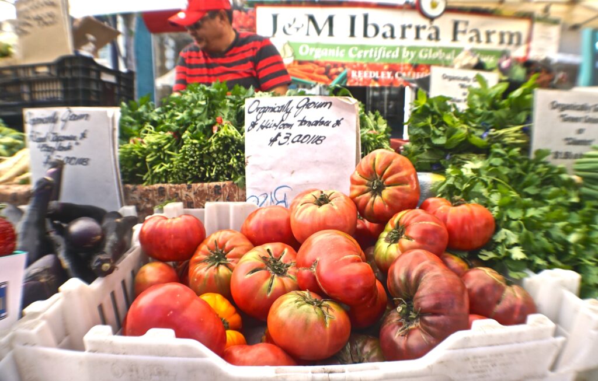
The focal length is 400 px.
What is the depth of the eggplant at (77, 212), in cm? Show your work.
Edge pixels: (47, 210), (103, 217)
Actual size: about 8.9 cm
Size in the image = sqrt((103 - 47)^2 + (217 - 210)^2) = 56 px
Distance from the camera = focal length * actual size / size in the image = 400 * 8.9 / 56 = 63.6 cm
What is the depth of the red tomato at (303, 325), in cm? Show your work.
Edge pixels: (266, 325), (351, 325)
Actual size: about 8.4 cm
Size in the image = 351 - 266 = 85 px
Distance from the camera = focal length * actual size / size in the image = 400 * 8.4 / 85 = 39.5 cm
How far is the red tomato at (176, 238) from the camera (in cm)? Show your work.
Edge pixels: (138, 236), (205, 236)
Actual size: about 9.4 cm
Size in the image = 205 - 138 = 67 px
Distance from the camera = focal length * actual size / size in the image = 400 * 9.4 / 67 = 56.1 cm
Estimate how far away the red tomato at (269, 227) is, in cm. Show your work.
Edge pixels: (241, 229), (291, 229)
Actual size: about 7.0 cm
Size in the image = 291 - 241 = 50 px
Distance from the camera = focal length * actual size / size in the image = 400 * 7.0 / 50 = 56.0 cm
